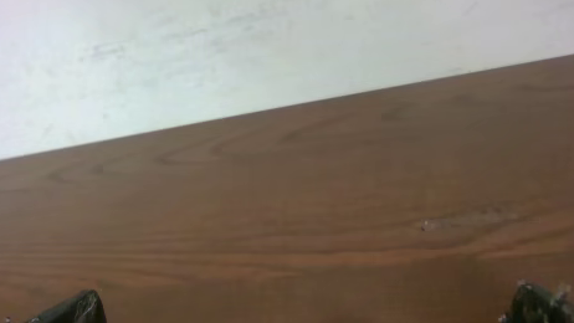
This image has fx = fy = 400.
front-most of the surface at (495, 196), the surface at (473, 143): The surface at (495, 196)
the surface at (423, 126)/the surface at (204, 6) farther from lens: The surface at (204, 6)
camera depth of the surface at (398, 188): 15.3 inches
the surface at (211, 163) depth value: 21.1 inches
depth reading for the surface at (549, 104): 17.2 inches
